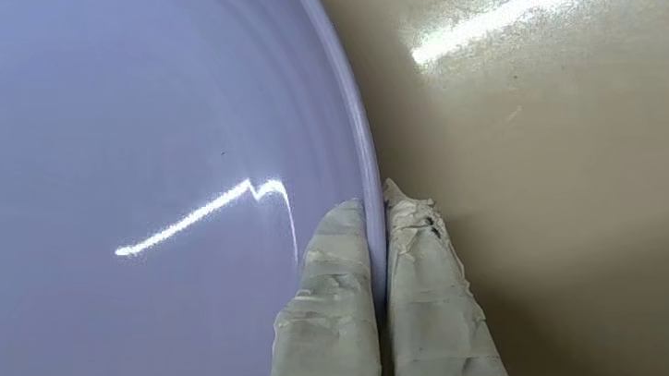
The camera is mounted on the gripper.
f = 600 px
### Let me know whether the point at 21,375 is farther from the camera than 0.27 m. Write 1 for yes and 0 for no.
0

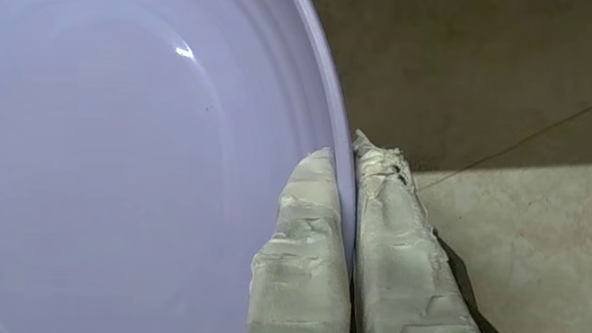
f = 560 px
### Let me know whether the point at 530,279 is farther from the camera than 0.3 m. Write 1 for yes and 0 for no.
1

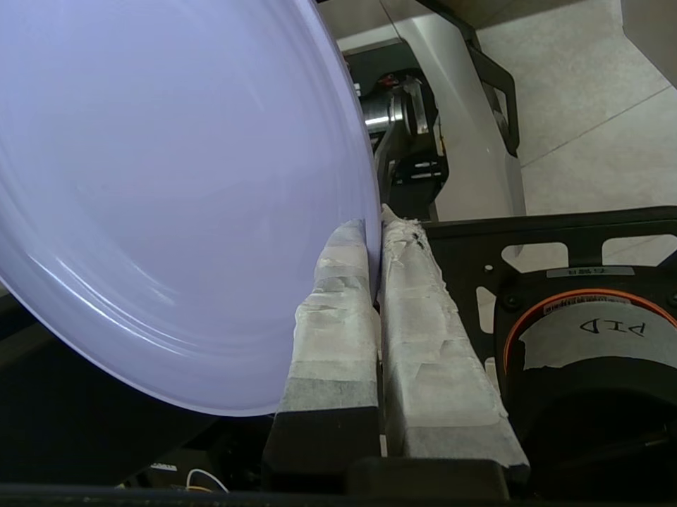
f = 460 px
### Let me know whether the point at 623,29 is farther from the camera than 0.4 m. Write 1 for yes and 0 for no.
1

